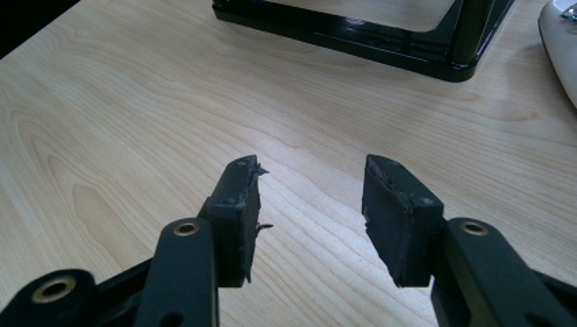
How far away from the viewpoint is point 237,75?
0.272m

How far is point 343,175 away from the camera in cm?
19.4

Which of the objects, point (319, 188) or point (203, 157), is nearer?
point (319, 188)

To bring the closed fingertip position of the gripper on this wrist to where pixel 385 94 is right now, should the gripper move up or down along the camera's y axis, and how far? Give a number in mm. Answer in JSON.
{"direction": "up", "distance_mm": 57}

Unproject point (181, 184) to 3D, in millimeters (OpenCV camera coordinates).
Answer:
(-80, 16, 224)

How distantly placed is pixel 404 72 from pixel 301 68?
0.084 metres

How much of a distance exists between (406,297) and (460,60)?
0.517ft

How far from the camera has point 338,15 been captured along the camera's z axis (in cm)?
27.9

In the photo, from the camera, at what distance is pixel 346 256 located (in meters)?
0.168

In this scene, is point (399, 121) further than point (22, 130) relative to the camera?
No

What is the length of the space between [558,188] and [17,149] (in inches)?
17.59

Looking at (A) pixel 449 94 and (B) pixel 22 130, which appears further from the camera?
(B) pixel 22 130

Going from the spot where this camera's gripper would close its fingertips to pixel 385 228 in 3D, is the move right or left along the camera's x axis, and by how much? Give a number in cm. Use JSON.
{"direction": "right", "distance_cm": 1.9}

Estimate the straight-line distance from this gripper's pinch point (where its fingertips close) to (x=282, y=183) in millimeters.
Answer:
91

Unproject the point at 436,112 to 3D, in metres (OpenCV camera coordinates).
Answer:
(0.101, -0.035, 0.201)

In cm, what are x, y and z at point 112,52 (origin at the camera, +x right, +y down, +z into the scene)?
(-20.9, -13.2, 35.1)

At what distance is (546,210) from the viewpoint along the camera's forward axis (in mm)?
155

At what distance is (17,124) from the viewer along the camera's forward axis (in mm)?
323

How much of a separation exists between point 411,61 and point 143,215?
0.229 m

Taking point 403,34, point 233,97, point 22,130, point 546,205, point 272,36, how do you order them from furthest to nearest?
1. point 22,130
2. point 272,36
3. point 233,97
4. point 403,34
5. point 546,205

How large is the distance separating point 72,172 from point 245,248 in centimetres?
26.0

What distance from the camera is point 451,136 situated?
18.9 cm

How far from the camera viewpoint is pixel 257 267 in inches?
6.99

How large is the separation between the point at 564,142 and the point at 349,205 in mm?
128

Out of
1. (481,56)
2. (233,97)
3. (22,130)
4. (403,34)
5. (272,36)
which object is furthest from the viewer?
(22,130)

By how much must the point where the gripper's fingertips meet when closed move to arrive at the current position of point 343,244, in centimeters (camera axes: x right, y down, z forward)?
(2.4, 4.1, 6.0)

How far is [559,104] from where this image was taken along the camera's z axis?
182mm
